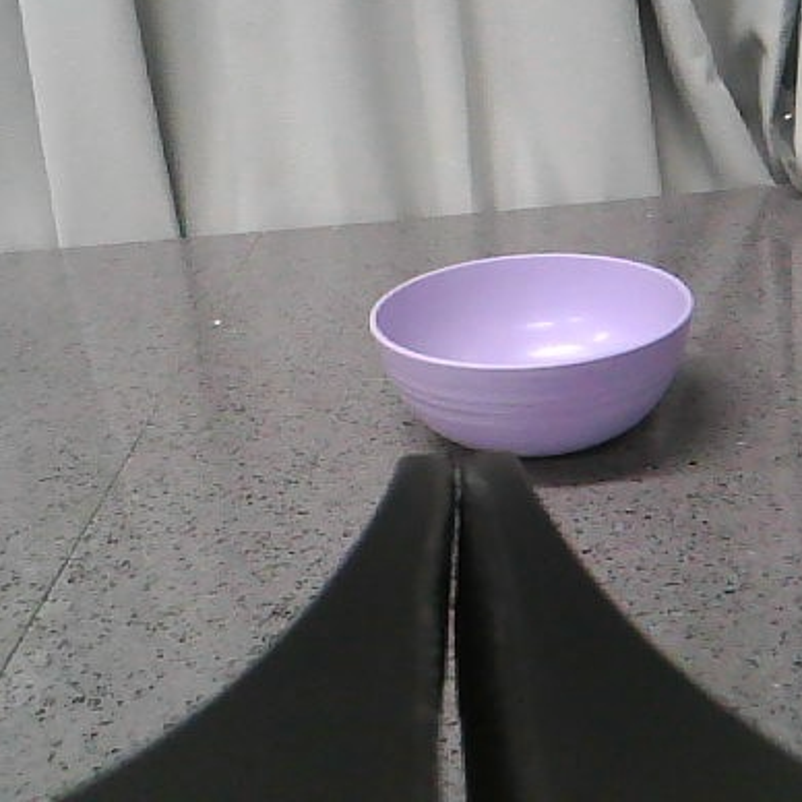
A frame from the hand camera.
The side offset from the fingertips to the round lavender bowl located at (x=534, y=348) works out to 3.8 cm to the right.
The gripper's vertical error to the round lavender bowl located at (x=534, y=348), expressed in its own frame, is 13.6 cm down.
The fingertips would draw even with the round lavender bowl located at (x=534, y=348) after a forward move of 33.6 cm.
